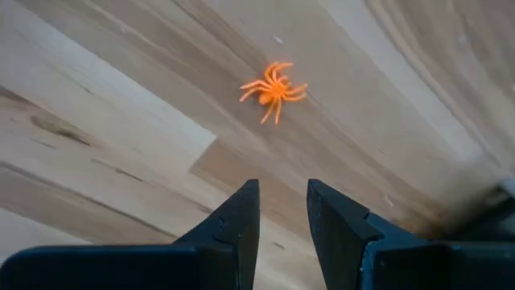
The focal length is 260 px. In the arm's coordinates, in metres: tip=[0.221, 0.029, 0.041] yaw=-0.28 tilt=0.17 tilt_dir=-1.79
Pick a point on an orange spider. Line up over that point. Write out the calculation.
Orange spider: at (274, 89)
Where the gripper would land: (279, 130)
Gap right in the picture ≈ -0.004 m
Gap up in the picture ≈ 0.026 m
Picture right, in the arm's axes = (cos(yaw), sin(yaw)) = (cos(-0.28), sin(-0.28)) = (0.961, -0.276)
Picture up, in the arm's axes = (-sin(yaw), cos(yaw)) = (0.276, 0.961)
Move = gap right * picture right + gap up * picture up = -0.004 * (0.961, -0.276) + 0.026 * (0.276, 0.961) = (0.003, 0.026) m
New position = tip + move = (0.221, 0.029) + (0.003, 0.026) = (0.224, 0.055) m
Length of the move = sqrt(0.003^2 + 0.026^2) = 0.026 m
Lined up before moving (within 0.02 m)? 0.026 >= 0.02, so no
